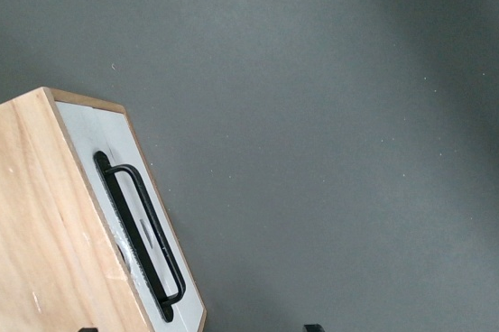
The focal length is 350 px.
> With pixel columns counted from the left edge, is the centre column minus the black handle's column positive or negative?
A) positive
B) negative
A)
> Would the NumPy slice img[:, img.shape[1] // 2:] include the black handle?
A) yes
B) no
B)
